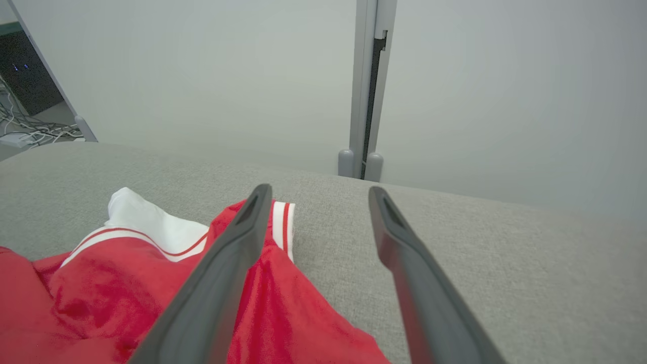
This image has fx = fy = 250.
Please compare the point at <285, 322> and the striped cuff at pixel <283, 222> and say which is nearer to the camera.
The point at <285, 322>

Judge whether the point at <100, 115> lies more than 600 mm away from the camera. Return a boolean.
True

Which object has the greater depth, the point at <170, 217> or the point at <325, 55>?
The point at <325, 55>

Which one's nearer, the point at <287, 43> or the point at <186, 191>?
The point at <186, 191>

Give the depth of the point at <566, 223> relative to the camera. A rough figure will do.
Approx. 267 mm

